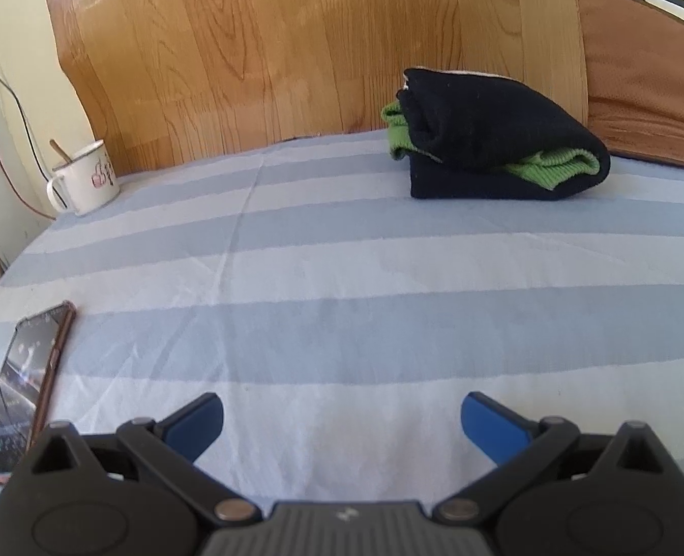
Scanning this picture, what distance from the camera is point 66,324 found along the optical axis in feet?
0.773

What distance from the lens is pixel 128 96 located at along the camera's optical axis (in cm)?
45.2

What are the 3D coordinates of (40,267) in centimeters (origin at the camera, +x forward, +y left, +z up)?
(34.0, 35.0, 2.2)

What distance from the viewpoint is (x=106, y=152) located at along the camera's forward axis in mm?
429

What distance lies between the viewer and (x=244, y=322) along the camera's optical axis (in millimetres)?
217

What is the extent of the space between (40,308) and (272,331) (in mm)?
256

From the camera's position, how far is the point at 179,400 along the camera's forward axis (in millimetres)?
179

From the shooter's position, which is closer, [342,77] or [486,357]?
[486,357]

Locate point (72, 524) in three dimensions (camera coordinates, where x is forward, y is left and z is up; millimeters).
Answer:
(43, 48, -41)

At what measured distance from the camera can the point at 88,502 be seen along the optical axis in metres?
0.050

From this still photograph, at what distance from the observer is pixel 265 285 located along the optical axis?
240 mm

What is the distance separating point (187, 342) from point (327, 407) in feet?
0.326

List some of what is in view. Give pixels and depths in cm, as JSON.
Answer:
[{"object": "blue-and-white striped bedsheet", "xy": [338, 285], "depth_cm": 22.9}]

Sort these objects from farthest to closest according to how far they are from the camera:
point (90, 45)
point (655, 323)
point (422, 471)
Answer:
point (90, 45), point (655, 323), point (422, 471)

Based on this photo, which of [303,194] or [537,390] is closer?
[537,390]

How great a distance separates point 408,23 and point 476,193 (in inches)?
10.84

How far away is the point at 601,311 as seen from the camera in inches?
7.05

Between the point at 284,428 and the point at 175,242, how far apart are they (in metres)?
0.213
